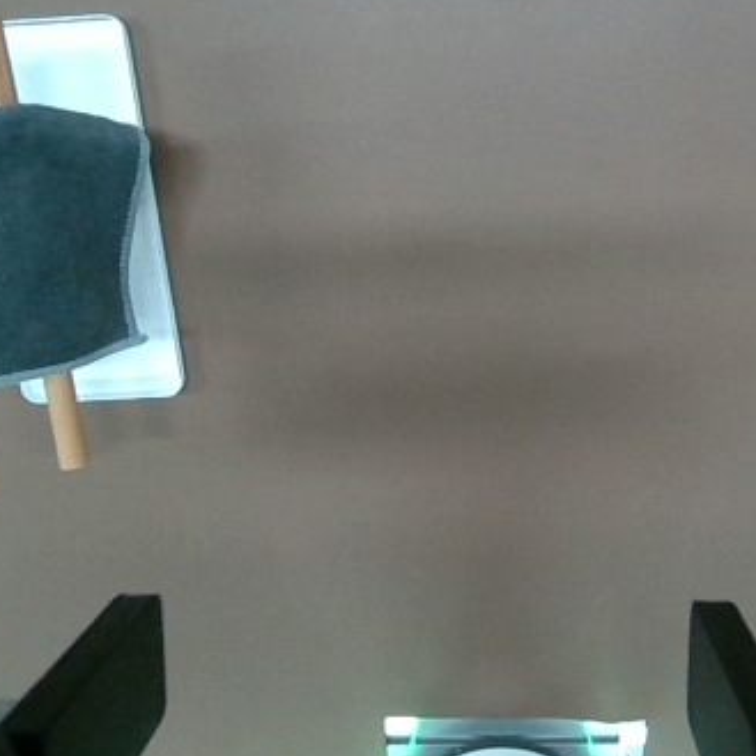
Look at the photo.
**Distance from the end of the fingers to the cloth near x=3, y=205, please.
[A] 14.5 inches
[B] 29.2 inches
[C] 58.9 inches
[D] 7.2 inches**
[A]

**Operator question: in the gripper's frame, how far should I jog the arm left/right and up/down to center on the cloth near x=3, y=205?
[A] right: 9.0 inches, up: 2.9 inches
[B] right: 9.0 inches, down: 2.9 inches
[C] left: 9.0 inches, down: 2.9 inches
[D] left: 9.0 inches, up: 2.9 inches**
[D]

